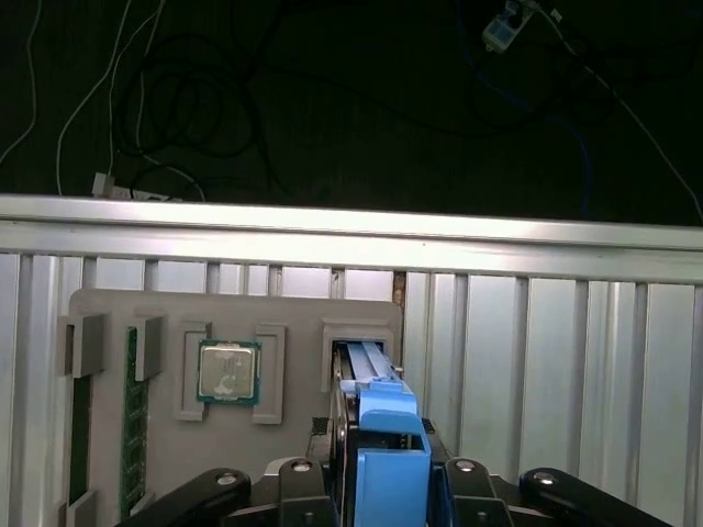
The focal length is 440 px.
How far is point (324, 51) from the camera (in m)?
1.110
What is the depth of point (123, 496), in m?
0.244
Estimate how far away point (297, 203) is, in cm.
111.6
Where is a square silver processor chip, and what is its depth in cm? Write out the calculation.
Position in the image: (227, 362)
Endpoints: (226, 401), (229, 343)
Size in the image = √((229 - 226)² + (401 - 343)²) = 58 px
Actual size ≈ 3.5 cm
Depth = focal length · actual size / size in the image = 440 · 3.5 / 58 = 26.6 cm
